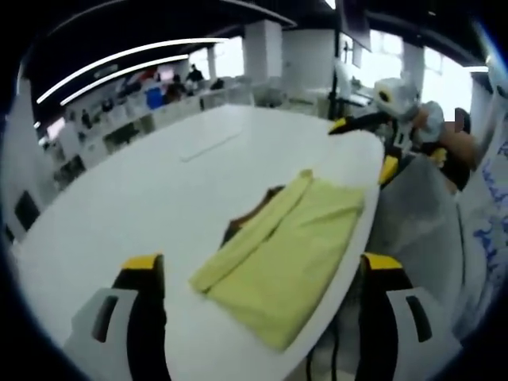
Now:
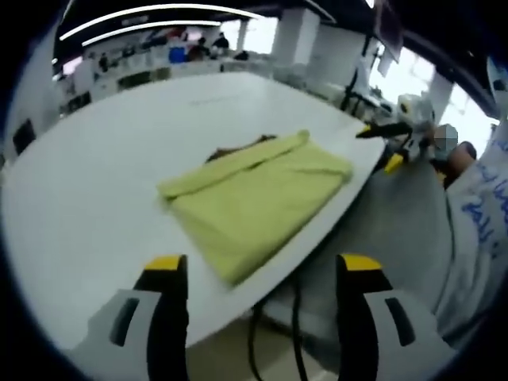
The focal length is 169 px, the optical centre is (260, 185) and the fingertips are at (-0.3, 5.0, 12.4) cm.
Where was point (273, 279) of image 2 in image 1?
[315, 333]
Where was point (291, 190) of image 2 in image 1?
[313, 246]
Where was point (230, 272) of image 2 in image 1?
[280, 342]
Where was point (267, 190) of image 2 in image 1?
[292, 255]
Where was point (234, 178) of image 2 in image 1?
[257, 252]
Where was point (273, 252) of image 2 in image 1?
[311, 311]
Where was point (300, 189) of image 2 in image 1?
[321, 242]
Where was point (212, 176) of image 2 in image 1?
[235, 258]
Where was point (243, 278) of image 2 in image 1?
[291, 341]
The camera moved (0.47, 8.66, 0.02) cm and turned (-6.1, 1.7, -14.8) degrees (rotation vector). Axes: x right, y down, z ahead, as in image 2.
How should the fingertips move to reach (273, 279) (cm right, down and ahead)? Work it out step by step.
Match in image 1: (315, 333)
Lens distortion: too large to triangulate
Depth ≈ 17.8 cm
Right of the camera ≈ 1.6 cm
Down from the camera ≈ 11.1 cm
From the fingertips = (right, down, depth) - fingertips = (1.6, 11.1, 17.8) - (-0.3, 5.0, 12.4) = (1.9, 6.1, 5.4) cm
Would the fingertips close on that exact spot? no
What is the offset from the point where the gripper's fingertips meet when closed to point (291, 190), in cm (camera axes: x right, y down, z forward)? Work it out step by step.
Match in image 1: (313, 246)
Lens distortion: too large to triangulate
Depth ≈ 27.8 cm
Right of the camera ≈ 5.2 cm
Down from the camera ≈ 0.7 cm
From the fingertips = (right, down, depth) - fingertips = (5.2, 0.7, 27.8) - (-0.3, 5.0, 12.4) = (5.5, -4.3, 15.4) cm
Would the fingertips close on that exact spot? no
